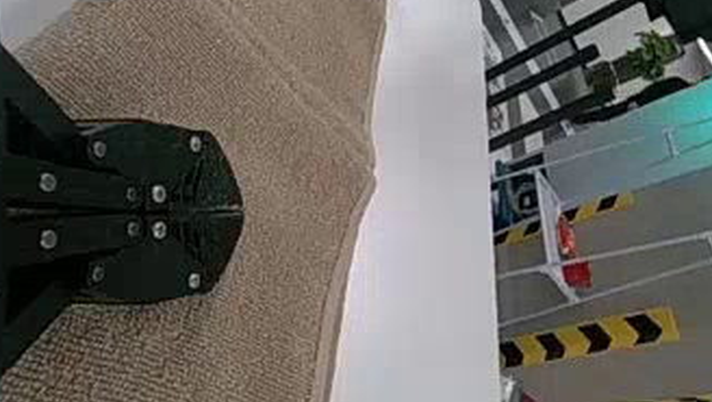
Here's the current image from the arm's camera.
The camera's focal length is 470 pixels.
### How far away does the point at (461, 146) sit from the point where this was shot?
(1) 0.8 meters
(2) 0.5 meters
(2) 0.5 meters

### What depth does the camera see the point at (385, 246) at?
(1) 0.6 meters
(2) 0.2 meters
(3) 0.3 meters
(3) 0.3 meters

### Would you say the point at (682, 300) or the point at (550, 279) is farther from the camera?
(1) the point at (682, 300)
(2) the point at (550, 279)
(2) the point at (550, 279)

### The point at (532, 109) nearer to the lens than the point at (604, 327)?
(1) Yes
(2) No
(2) No

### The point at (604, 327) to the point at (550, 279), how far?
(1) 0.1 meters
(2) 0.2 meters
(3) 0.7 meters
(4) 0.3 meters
(4) 0.3 meters

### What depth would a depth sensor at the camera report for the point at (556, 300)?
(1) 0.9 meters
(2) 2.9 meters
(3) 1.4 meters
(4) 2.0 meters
(4) 2.0 meters

